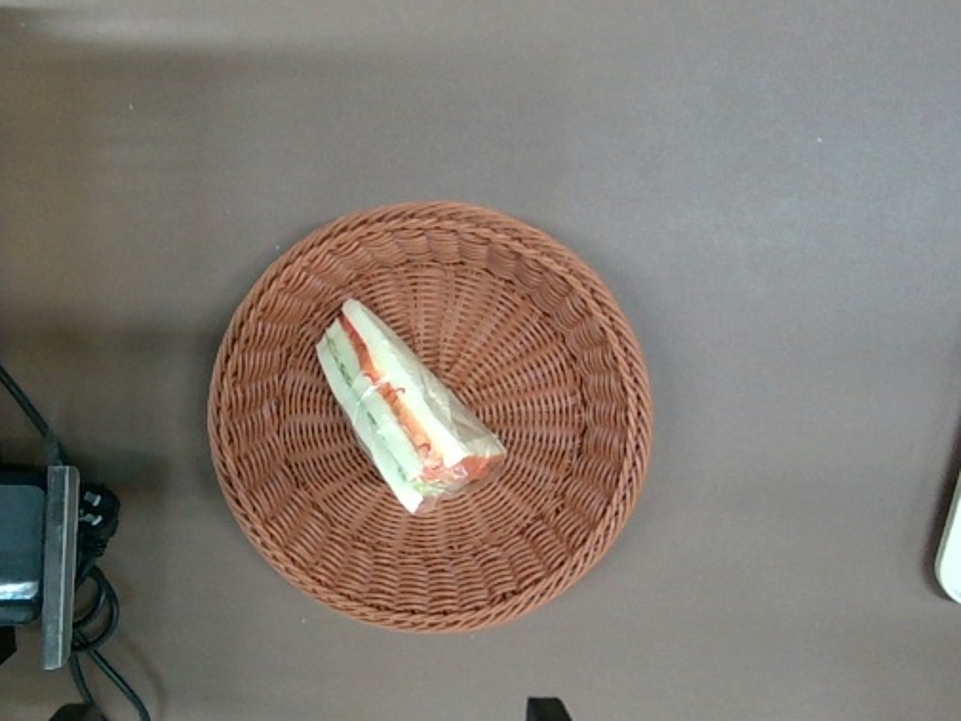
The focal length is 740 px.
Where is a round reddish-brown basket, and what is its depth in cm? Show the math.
Position in the image: (566, 524)
Opposite edges: (208, 416), (651, 416)
Apparent size = 651 - 208 = 443 px
Real size ≈ 29.1 cm
Distance = focal length * real size / apparent size = 740 * 29.1 / 443 = 48.6 cm
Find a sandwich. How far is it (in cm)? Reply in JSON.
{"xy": [404, 409], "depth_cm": 43.4}
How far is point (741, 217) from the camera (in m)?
0.496
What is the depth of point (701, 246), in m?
0.501
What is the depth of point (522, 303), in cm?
50.4
